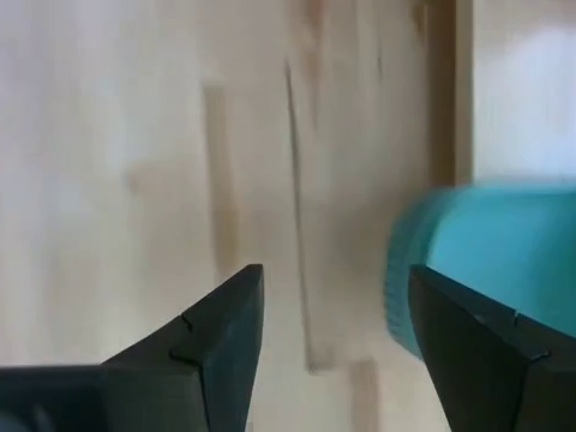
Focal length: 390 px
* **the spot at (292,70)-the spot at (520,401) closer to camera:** The spot at (520,401)
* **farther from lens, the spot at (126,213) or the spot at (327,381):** The spot at (327,381)
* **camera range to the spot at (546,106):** 20.4 centimetres
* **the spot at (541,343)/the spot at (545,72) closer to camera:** The spot at (541,343)
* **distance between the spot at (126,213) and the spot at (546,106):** 22.4 centimetres
